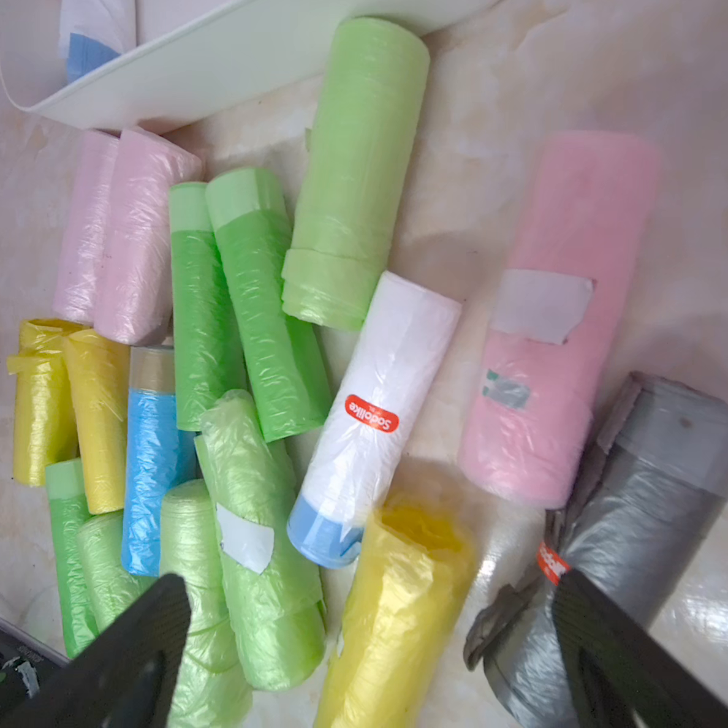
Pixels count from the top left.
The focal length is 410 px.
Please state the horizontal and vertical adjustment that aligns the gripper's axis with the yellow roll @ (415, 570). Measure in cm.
It's 2.3 centimeters to the right and 7.5 centimeters down in the gripper's frame.
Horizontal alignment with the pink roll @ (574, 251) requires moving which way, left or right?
Right, I think.
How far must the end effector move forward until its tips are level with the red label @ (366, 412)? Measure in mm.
The red label @ (366, 412) is 107 millimeters ahead.
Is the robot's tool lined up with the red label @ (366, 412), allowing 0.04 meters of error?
Yep
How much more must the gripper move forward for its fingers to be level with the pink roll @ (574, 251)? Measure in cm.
The pink roll @ (574, 251): 8.8 centimeters.
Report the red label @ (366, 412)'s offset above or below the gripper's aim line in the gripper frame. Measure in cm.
For the arm to point straight at the red label @ (366, 412), its up/down shift in the gripper frame is 2.3 centimeters down.
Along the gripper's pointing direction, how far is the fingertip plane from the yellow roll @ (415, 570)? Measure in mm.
About 66 millimeters, forward only.
